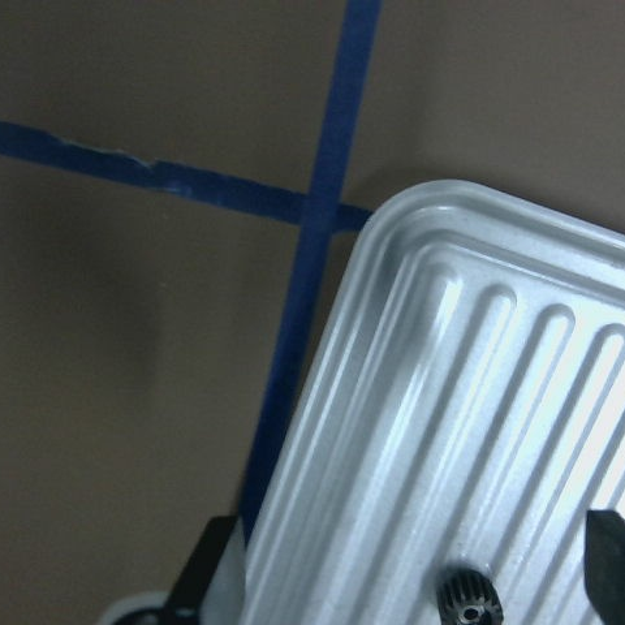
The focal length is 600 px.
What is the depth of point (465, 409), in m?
0.199
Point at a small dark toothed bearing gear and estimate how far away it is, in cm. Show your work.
Position in the image: (468, 603)
Edges: (436, 595), (498, 595)
Apparent size = 498 - 436 = 62 px
Actual size ≈ 2.1 cm
Distance from the camera = focal length × actual size / apparent size = 600 × 2.1 / 62 = 20.3 cm
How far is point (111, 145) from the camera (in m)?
0.179
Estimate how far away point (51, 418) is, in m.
0.198
